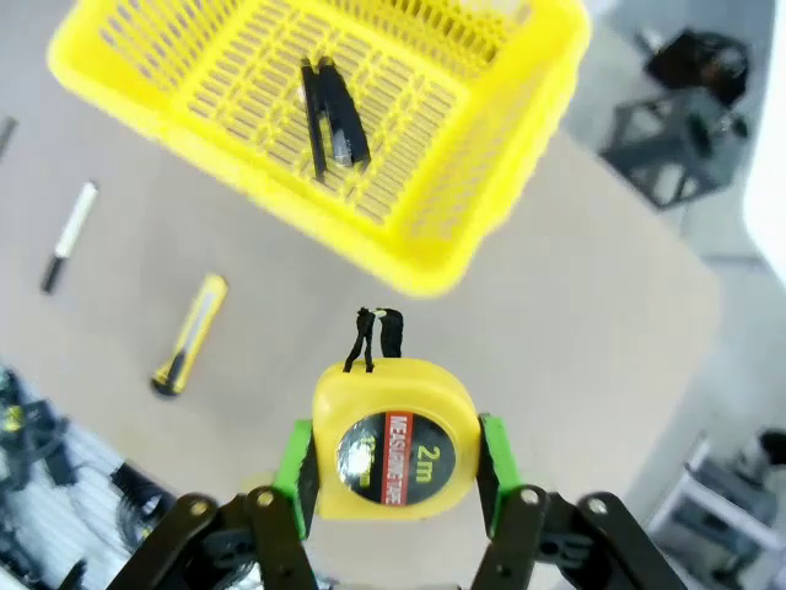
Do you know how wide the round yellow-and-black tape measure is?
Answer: 1.9 inches
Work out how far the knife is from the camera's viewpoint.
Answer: 17.0 inches
